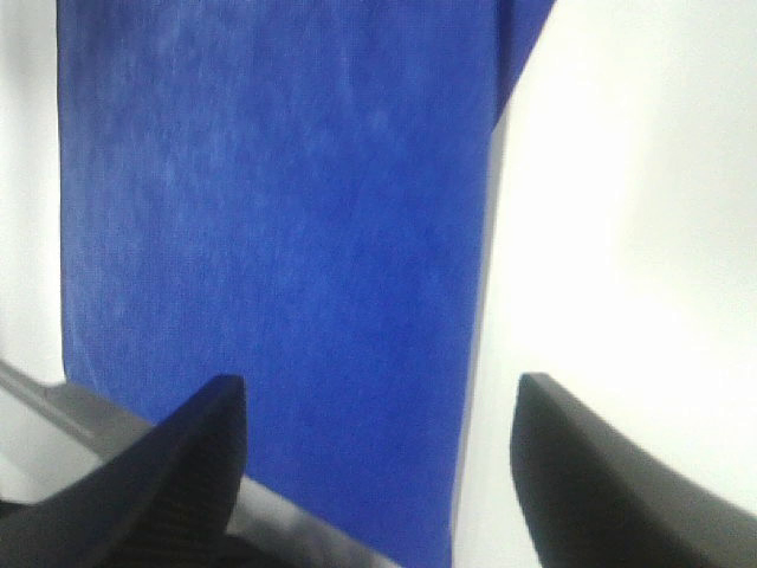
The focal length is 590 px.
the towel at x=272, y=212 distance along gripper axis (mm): 226
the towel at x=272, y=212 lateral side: left
